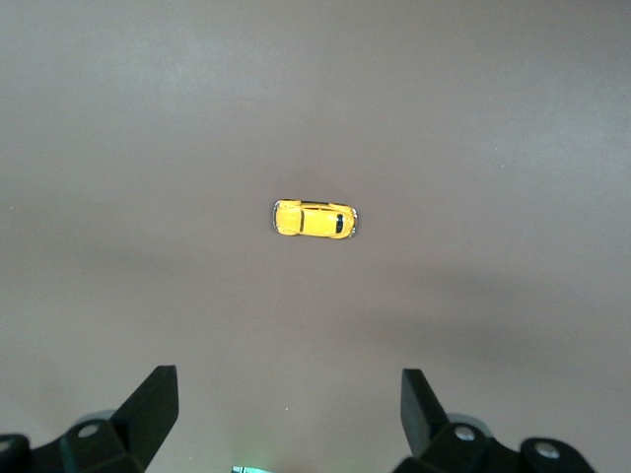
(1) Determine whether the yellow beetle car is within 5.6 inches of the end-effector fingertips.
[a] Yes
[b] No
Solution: [b]
